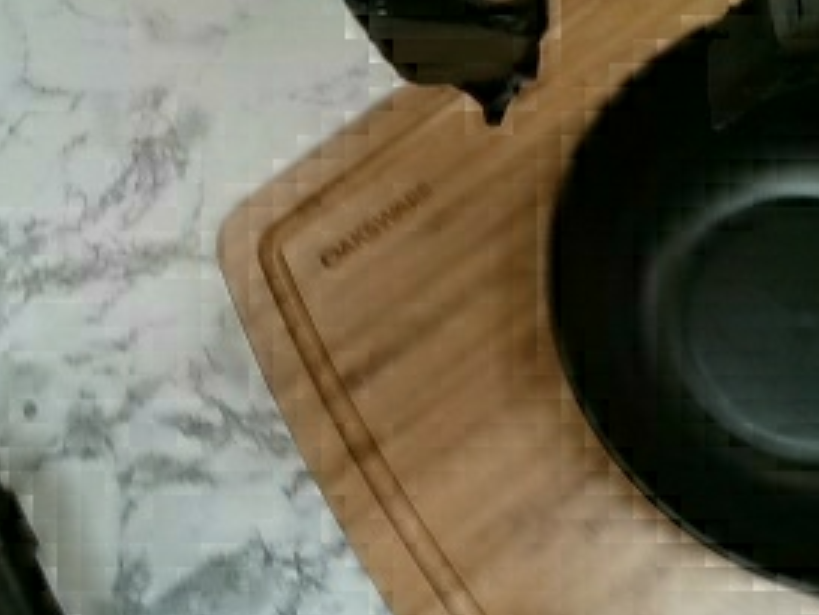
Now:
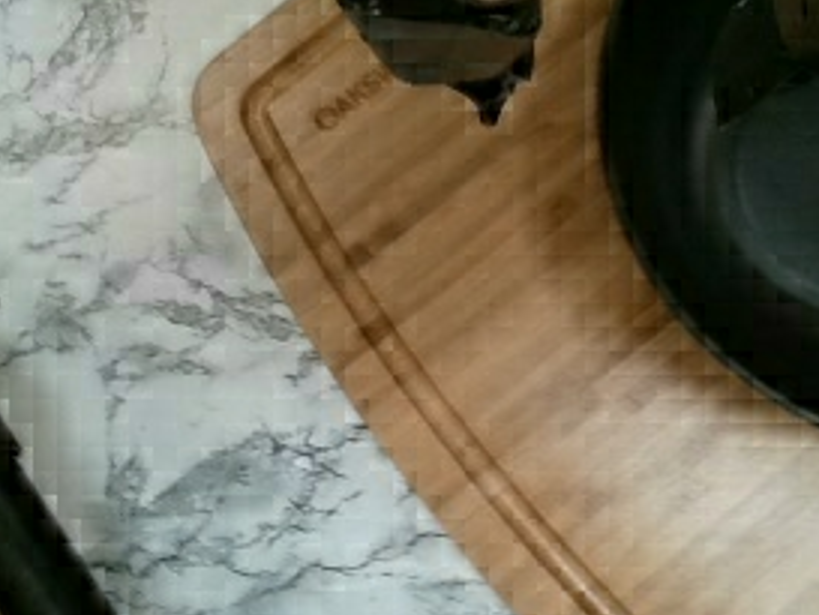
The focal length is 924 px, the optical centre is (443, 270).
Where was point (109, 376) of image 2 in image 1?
[126, 481]
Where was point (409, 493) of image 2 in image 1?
[385, 612]
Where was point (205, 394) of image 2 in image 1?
[208, 502]
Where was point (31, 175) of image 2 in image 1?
[75, 297]
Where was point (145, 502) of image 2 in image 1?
[147, 603]
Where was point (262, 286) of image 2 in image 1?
[266, 405]
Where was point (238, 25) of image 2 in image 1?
[264, 173]
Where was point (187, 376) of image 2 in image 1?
[194, 485]
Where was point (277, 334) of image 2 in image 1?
[276, 449]
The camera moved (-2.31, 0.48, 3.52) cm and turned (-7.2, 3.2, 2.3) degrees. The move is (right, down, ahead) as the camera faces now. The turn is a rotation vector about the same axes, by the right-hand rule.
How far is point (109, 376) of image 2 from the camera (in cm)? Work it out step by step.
Match in image 1: (126, 481)
Lens distortion: small
Without the rotation = (126, 481) rotated by (7.2, -3.2, -2.3) degrees = (81, 378)
Disparity in x = 81 - 109 = -28 px
Pixels from centre = 81 - 443 = -362 px
Depth = (focal length × move right - pixels from centre × move ahead) / disparity = (924 × (-2.31) - (-362) × 3.52) / (-28) = (-2134.44 - (-1274.24)) / (-28) = -860.2 / (-28) = 30.7 cm
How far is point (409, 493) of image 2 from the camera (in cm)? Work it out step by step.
Match in image 1: (385, 612)
Lens distortion: small
Without the rotation = (385, 612) rotated by (7.2, -3.2, -2.3) degrees = (347, 489)
Disparity in x = 347 - 409 = -62 px
Pixels from centre = 347 - 443 = -96 px
Depth = (focal length × move right - pixels from centre × move ahead) / disparity = (924 × (-2.31) - (-96) × 3.52) / (-62) = (-2134.44 - (-337.92)) / (-62) = -1796.52 / (-62) = 29.0 cm
